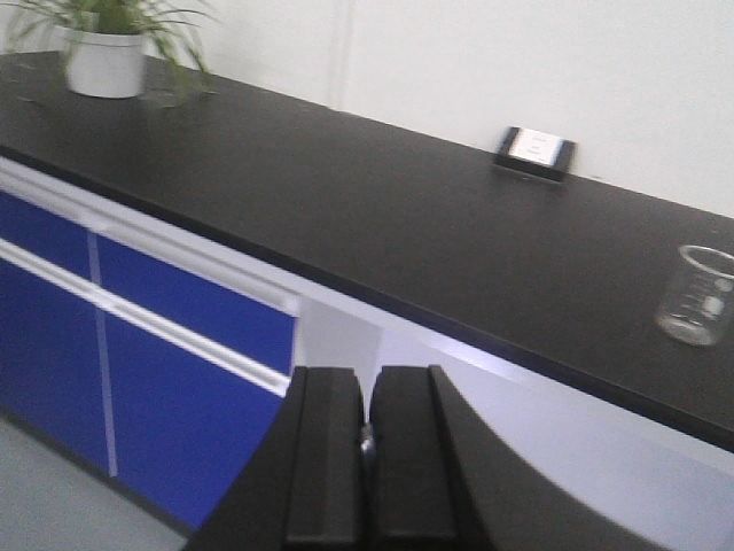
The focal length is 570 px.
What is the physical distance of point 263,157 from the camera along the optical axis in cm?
101.0

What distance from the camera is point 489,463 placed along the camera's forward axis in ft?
0.272

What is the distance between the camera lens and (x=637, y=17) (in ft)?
3.419

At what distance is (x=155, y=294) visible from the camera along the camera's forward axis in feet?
2.915

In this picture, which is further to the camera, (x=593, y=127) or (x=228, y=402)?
(x=593, y=127)

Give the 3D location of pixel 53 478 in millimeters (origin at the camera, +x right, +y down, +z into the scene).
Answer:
(-676, 477, 1228)

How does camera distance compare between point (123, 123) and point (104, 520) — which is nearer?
point (123, 123)

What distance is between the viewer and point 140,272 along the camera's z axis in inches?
34.83

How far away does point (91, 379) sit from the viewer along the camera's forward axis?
106.0 centimetres

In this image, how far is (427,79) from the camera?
126.7cm

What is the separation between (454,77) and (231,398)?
0.814 m

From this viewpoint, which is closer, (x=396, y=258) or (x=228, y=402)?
(x=396, y=258)

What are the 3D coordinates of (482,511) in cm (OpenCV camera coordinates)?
(1.4, 3.1, 7.0)

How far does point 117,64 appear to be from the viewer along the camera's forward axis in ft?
3.792

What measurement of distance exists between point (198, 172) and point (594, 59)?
30.48 inches

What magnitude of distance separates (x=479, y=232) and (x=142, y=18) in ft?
2.746

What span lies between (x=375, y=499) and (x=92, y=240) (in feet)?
3.094

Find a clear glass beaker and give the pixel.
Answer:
[695, 295]
